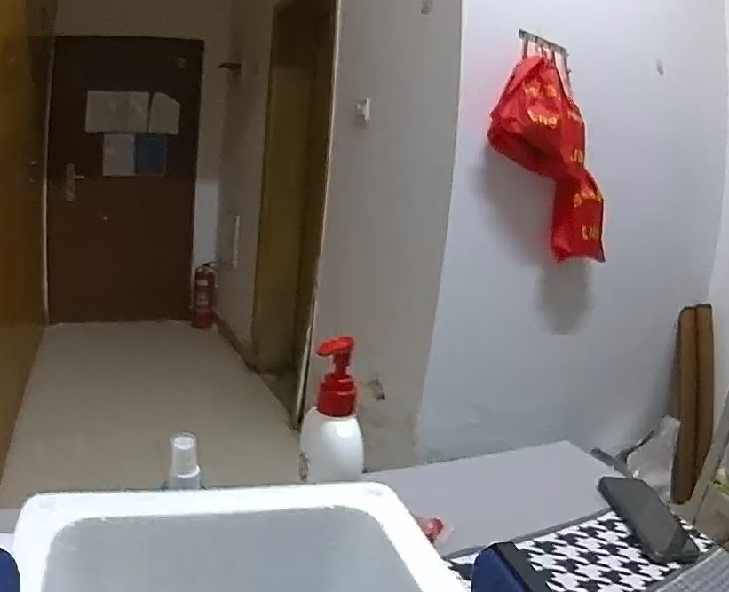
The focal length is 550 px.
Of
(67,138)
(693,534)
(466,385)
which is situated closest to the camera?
(693,534)

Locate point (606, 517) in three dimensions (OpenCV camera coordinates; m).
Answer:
(0.291, 0.234, 0.550)

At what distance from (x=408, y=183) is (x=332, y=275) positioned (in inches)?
23.95

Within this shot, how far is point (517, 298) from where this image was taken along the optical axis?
5.324 ft

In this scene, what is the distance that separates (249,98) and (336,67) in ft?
3.948

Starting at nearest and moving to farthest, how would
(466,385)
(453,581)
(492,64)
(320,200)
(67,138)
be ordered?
(453,581) → (492,64) → (466,385) → (320,200) → (67,138)

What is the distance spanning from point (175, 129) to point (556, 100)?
284.3 cm

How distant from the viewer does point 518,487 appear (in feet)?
1.948

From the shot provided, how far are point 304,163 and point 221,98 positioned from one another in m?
1.291

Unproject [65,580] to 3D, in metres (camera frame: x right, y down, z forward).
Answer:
(-0.118, 0.113, 0.174)

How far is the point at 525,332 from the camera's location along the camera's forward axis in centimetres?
167.0

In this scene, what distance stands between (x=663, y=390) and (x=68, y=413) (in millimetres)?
2674

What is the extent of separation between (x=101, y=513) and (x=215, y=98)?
150.29 inches

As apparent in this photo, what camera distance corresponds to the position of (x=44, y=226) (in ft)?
10.634

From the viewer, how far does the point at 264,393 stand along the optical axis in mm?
2694

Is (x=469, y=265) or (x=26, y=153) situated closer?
(x=469, y=265)

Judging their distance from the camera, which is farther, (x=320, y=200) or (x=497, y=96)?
(x=320, y=200)

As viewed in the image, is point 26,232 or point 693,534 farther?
point 26,232

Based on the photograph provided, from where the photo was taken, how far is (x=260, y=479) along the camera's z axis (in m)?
1.897

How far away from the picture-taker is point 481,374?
1.625 m

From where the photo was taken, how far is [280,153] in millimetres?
2752

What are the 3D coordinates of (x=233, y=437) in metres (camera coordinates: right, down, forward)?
(-0.544, 0.589, 2.183)

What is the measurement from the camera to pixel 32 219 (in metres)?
2.671
